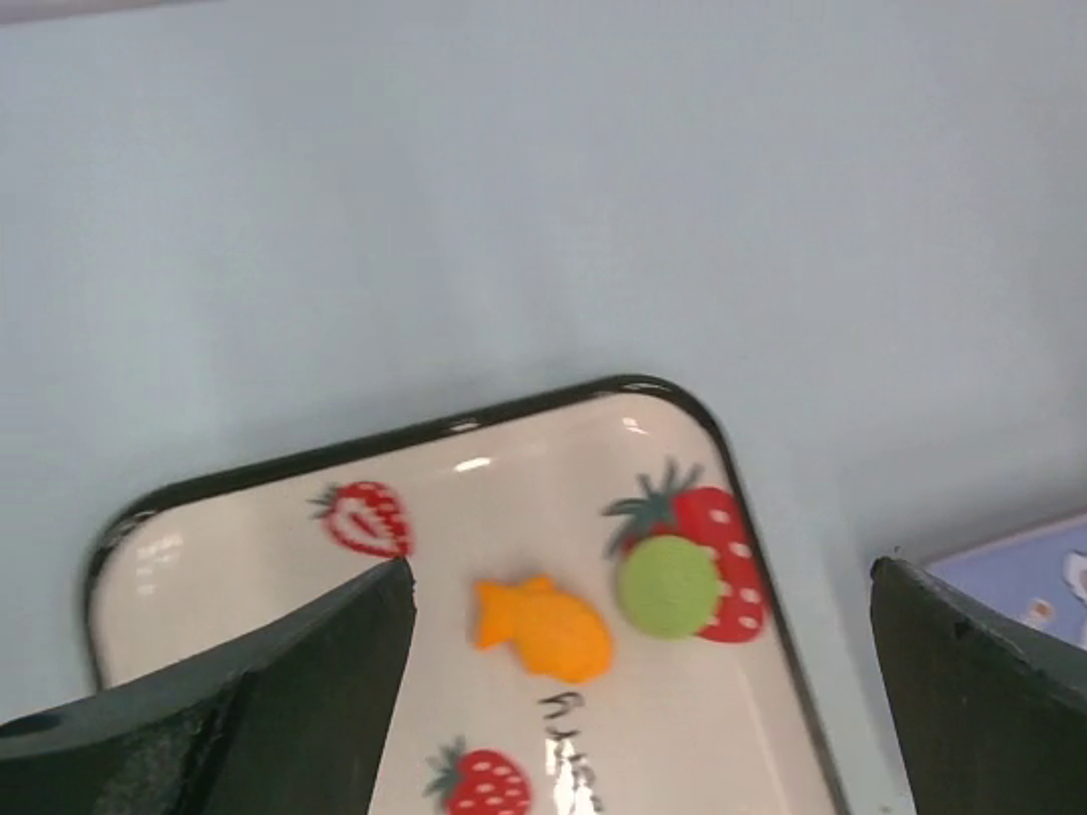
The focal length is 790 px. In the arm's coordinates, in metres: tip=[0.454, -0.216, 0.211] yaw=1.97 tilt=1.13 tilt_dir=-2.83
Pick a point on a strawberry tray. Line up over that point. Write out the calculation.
Strawberry tray: at (604, 787)
Spot straight below the gripper: (567, 634)
Gap right in the picture: about 0.018 m
Gap up in the picture: about -0.062 m
Picture right, in the arm's axes = (cos(yaw), sin(yaw)) = (cos(1.97), sin(1.97)) = (-0.389, 0.921)
Picture up, in the arm's axes = (-sin(yaw), cos(yaw)) = (-0.921, -0.389)
Move = gap right * picture right + gap up * picture up = 0.018 * (-0.389, 0.921) + (-0.062) * (-0.921, -0.389) = (0.050, 0.041) m
New position = tip + move = (0.454, -0.216) + (0.050, 0.041) = (0.504, -0.175) m
Length of the move = sqrt(0.050^2 + 0.041^2) = 0.065 m
Lined up to begin with (within 0.02 m)? 0.065 >= 0.02, so no
